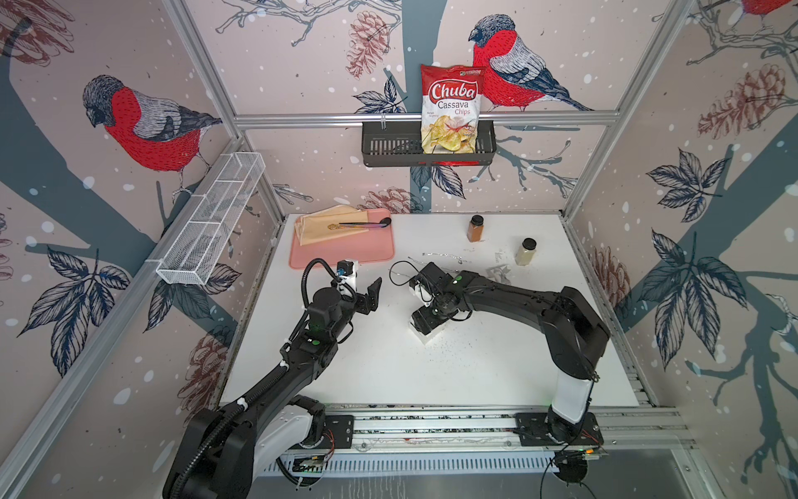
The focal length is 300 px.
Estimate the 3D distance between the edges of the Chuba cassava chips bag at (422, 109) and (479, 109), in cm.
16.4
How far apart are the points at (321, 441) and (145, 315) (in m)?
0.49
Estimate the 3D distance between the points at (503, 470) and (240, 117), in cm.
120.4
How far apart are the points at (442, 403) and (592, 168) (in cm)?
93.2
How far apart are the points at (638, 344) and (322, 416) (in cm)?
90.8
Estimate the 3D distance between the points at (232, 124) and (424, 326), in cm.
83.5
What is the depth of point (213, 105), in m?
0.88
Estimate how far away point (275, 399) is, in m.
0.49
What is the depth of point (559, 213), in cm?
126.0
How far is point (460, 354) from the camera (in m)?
0.87
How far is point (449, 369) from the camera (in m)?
0.85
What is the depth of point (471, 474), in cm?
69.8
